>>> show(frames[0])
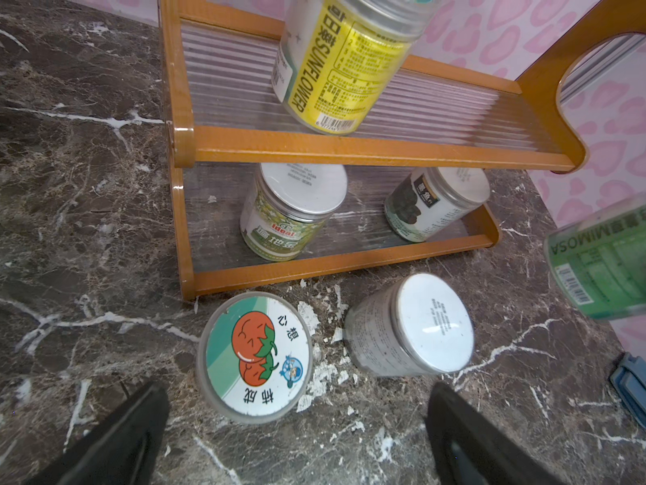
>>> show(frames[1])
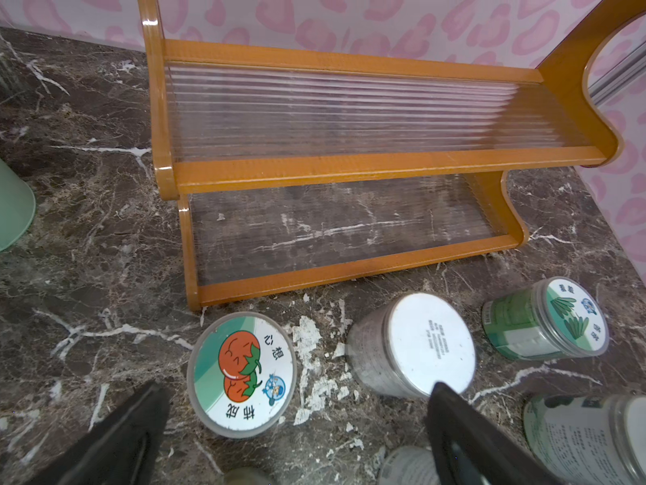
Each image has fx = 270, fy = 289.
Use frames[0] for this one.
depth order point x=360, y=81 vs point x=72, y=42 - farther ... point x=72, y=42
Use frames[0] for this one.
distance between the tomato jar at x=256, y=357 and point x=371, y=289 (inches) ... 8.3
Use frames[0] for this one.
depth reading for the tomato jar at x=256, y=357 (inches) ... 7.4
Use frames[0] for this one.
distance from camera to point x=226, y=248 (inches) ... 11.6
